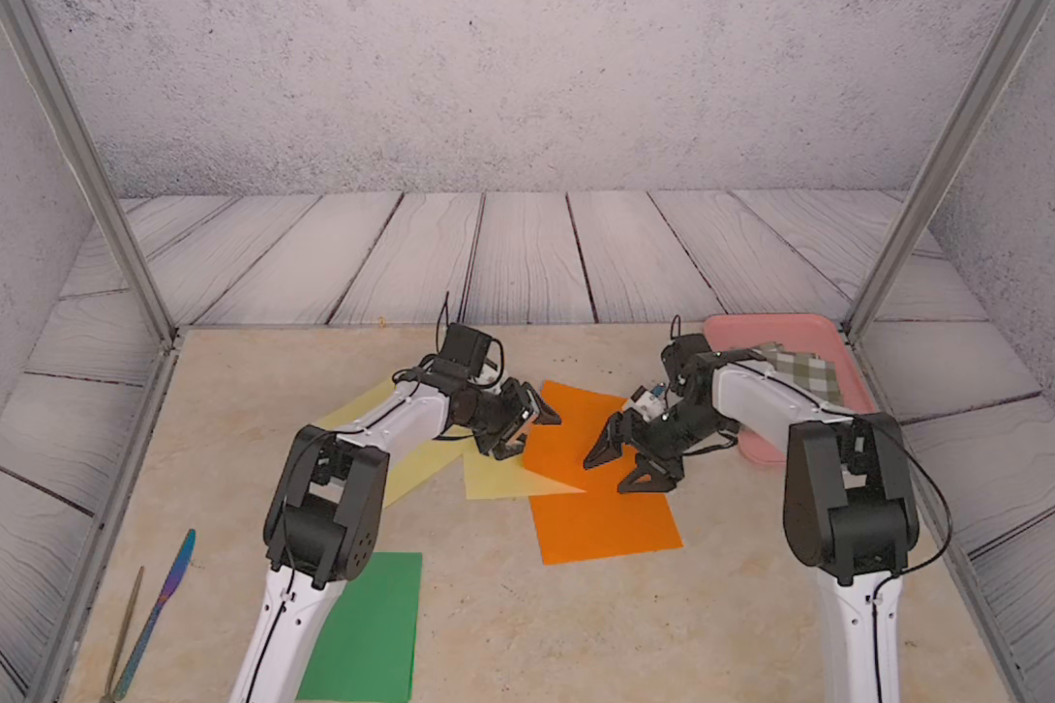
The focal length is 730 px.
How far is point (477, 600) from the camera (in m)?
0.924
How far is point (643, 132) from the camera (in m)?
1.013
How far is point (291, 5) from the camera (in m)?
0.884
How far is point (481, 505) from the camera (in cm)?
102.2
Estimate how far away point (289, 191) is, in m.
1.078
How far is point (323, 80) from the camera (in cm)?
95.1
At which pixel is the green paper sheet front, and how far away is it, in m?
(373, 608), 0.708 m
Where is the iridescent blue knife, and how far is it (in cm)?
(180, 566), 96.2 cm
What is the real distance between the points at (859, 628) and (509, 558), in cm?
44.1
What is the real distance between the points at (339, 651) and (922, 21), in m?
0.994
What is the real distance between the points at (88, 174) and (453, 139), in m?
0.511
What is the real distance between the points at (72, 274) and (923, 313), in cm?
123.9
